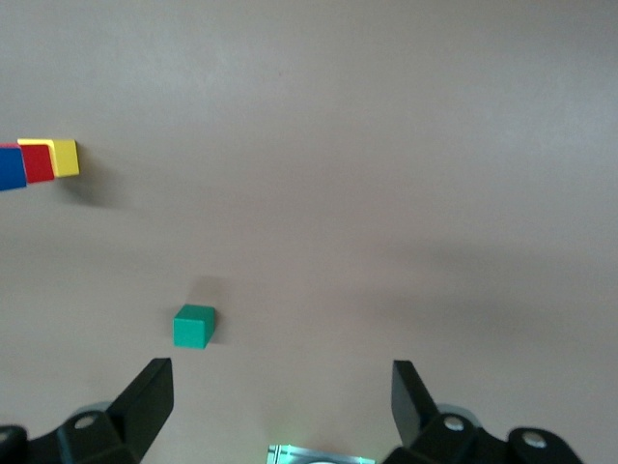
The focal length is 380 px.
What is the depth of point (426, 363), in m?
0.621
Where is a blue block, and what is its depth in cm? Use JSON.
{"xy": [12, 159], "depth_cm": 44.3}
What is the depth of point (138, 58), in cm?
51.7
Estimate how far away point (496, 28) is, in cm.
49.3
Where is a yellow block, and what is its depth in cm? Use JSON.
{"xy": [63, 150], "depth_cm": 52.5}
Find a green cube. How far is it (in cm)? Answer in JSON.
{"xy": [194, 321], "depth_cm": 56.5}
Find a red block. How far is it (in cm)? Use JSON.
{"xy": [37, 159], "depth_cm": 48.1}
